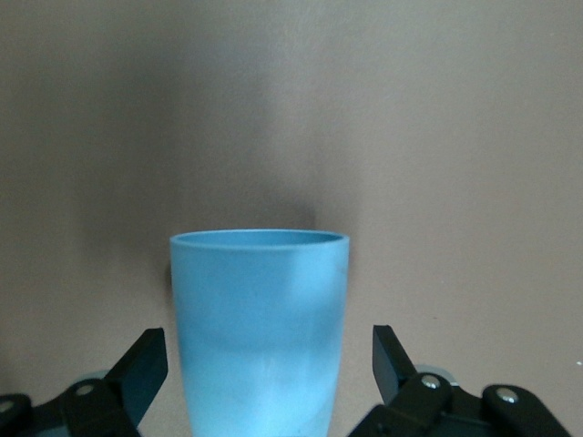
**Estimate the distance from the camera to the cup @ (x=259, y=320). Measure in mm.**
144 millimeters from the camera.

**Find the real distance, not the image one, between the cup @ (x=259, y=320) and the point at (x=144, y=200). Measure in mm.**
~103 millimeters

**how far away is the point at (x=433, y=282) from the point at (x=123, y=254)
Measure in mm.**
Looks like 181 millimeters.

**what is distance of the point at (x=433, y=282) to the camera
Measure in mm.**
214 millimeters, roughly.

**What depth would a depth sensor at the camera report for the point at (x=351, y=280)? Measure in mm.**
I'd say 211 millimeters.

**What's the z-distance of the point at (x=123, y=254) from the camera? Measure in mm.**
Its depth is about 195 millimeters.

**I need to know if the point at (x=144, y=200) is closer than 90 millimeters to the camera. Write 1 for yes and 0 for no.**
0

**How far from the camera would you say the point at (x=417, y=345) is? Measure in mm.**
Around 209 millimeters.

